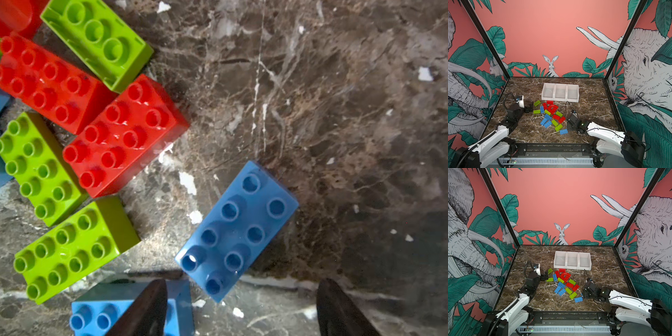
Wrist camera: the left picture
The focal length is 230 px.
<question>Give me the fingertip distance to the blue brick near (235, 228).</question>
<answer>The gap is 1.1 inches.</answer>
